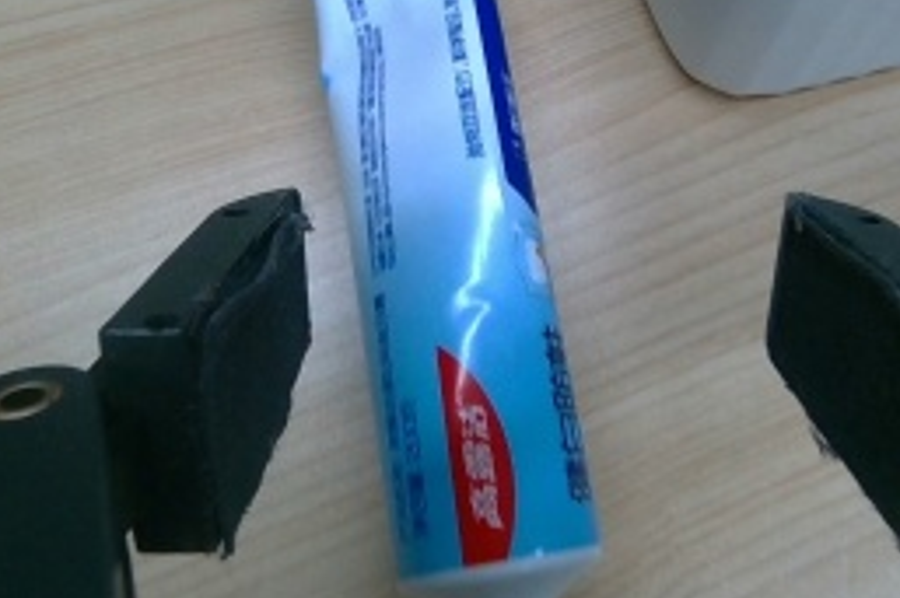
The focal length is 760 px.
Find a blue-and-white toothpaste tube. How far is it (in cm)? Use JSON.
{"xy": [467, 361], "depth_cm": 13.6}
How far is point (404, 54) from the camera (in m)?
0.175
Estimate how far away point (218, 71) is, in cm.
20.7
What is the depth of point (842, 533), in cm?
15.6
